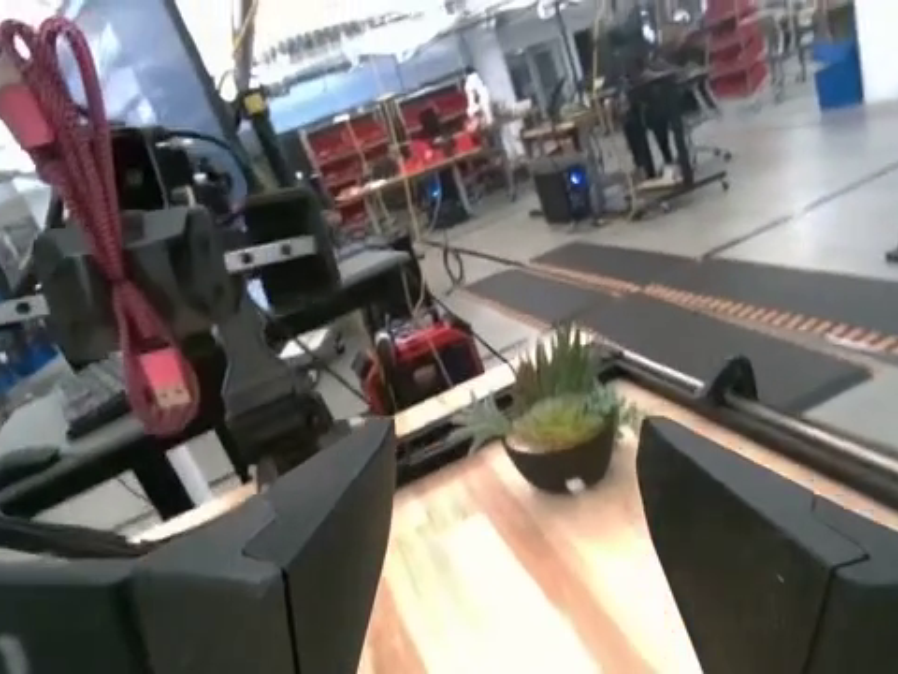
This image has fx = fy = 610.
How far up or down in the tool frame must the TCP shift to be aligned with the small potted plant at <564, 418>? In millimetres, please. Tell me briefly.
The gripper should go 190 millimetres down.
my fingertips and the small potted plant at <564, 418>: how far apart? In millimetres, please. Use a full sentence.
The gap from the gripper tips to the small potted plant at <564, 418> is around 420 millimetres.
